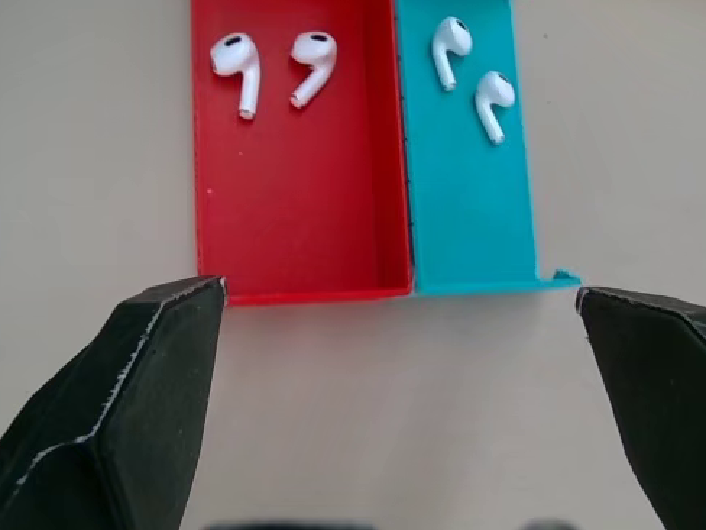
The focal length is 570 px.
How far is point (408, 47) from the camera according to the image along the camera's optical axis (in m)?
0.250

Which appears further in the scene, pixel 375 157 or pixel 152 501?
pixel 375 157

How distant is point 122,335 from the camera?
0.228 ft

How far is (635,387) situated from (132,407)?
0.228ft

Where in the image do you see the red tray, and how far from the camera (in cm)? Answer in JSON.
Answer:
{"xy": [301, 226], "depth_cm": 22.6}

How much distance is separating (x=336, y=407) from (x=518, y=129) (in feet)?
0.486

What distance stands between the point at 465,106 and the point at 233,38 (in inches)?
4.06

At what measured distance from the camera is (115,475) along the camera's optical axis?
0.060 meters

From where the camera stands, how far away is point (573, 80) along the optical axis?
0.280 m

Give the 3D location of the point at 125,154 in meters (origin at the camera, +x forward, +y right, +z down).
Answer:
(0.215, -0.085, -0.041)

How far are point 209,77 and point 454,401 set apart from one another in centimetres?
16.2

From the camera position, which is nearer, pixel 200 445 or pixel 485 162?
pixel 200 445

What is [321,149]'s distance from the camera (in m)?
0.234

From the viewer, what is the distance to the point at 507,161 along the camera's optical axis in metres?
0.256

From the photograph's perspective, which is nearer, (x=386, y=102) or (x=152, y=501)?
(x=152, y=501)

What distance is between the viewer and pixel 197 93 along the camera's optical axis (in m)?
0.221

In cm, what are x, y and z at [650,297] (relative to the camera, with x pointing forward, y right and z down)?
(8.6, 4.6, 0.5)

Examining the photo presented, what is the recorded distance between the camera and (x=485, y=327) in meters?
0.244

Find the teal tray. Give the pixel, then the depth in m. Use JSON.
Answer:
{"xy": [466, 206], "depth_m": 0.247}
